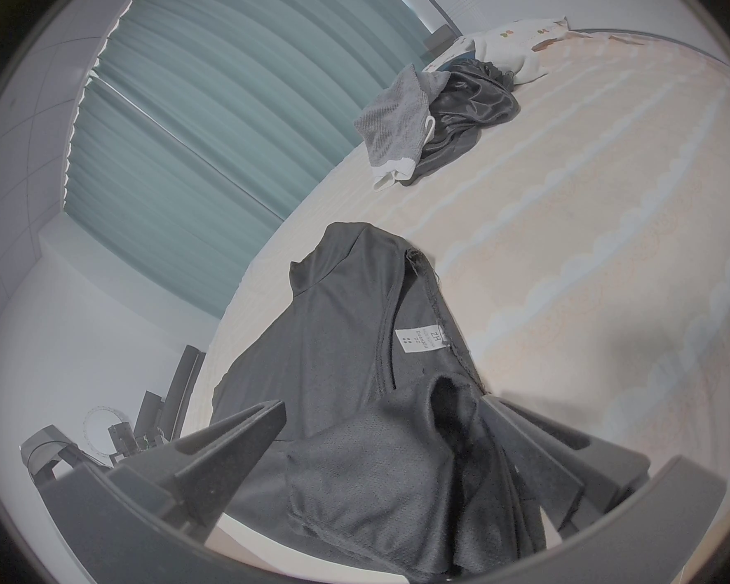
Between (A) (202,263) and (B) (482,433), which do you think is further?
(A) (202,263)

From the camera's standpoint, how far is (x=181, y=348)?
1843 millimetres

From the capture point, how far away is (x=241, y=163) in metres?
1.32

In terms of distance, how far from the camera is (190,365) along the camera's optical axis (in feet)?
5.86

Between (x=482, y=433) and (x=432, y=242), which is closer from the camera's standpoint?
(x=482, y=433)

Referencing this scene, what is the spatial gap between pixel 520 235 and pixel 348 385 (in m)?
0.18

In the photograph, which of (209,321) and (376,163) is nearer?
(376,163)

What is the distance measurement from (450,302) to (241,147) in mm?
1786

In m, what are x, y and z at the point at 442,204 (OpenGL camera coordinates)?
(0.086, 0.098, -0.220)

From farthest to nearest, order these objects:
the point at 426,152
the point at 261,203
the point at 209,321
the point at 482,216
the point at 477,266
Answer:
the point at 209,321
the point at 261,203
the point at 426,152
the point at 482,216
the point at 477,266

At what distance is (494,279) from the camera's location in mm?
133

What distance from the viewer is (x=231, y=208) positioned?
152.9 cm

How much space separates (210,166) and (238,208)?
1.336ft

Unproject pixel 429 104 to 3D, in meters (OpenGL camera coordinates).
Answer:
(0.102, 0.309, -0.274)

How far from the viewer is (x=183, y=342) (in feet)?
6.16

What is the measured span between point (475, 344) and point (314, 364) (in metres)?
0.17

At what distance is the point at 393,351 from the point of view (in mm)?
158

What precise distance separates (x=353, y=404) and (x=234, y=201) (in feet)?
6.17

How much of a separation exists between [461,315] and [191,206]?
7.108 feet

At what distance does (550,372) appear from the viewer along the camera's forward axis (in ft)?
0.27

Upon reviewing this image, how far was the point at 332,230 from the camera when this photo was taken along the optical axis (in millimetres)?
401

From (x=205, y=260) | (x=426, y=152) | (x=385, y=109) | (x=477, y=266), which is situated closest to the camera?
(x=477, y=266)

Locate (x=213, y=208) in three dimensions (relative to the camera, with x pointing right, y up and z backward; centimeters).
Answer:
(-127.1, 69.2, -150.9)
